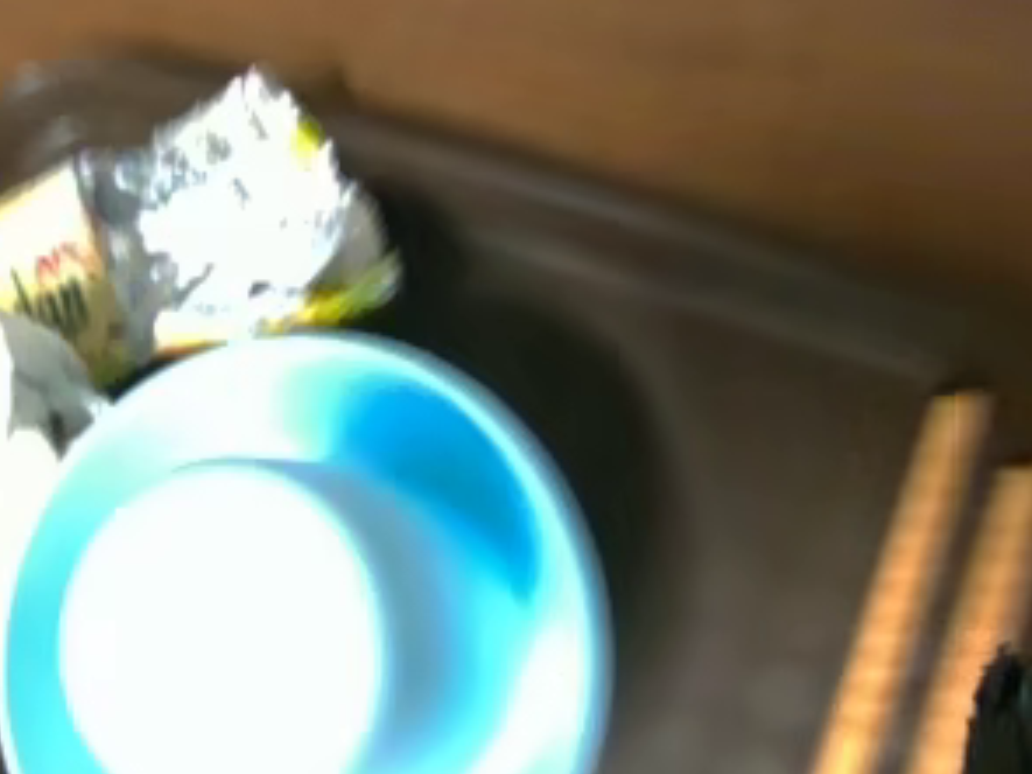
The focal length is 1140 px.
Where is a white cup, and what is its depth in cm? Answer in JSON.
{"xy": [292, 618], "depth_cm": 17.1}
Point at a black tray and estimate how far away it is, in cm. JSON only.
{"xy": [750, 358], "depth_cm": 24.8}
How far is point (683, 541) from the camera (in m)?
0.243
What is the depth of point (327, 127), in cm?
29.2
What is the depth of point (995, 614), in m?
0.218
